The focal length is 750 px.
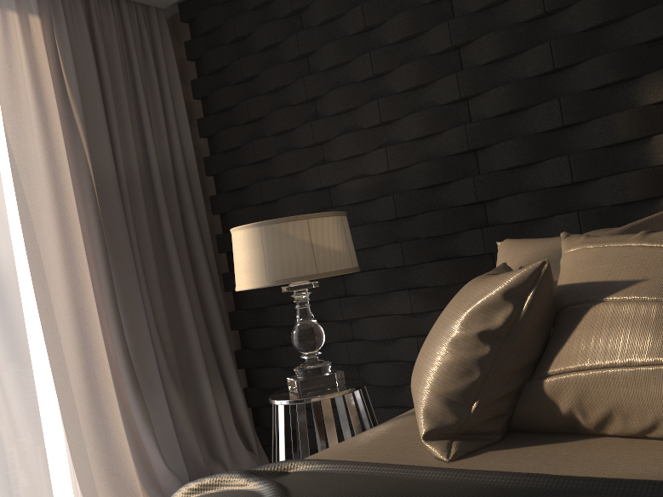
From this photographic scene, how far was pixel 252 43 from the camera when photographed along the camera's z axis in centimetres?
362

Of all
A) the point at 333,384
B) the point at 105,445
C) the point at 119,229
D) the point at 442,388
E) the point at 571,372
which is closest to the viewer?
the point at 571,372

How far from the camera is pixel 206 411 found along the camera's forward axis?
11.9ft

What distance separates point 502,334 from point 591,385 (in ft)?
0.72

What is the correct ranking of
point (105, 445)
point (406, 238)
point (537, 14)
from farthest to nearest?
point (105, 445) > point (406, 238) > point (537, 14)

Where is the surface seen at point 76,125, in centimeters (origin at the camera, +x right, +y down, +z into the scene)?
(-111, -54, 343)

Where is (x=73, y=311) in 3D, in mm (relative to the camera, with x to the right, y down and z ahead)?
(-1089, 267, 3328)

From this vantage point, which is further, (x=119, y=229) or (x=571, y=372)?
(x=119, y=229)

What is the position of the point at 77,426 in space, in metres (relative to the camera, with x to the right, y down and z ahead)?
(-1.06, 0.75, 3.28)

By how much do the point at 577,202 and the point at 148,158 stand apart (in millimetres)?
2135

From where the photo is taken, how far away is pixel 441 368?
1609 millimetres

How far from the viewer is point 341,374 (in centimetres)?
277

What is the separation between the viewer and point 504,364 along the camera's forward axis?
1555mm

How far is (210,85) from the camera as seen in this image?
12.7ft

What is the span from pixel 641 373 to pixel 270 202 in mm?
2531

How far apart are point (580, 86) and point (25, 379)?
2.44 metres

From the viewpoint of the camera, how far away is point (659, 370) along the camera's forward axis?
1312mm

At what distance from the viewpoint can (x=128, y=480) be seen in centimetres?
332

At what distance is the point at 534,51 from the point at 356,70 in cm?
85

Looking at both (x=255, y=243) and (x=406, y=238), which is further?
(x=406, y=238)

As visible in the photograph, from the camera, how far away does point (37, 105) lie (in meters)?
3.36

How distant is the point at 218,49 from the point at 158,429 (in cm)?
182

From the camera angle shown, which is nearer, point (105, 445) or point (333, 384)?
point (333, 384)
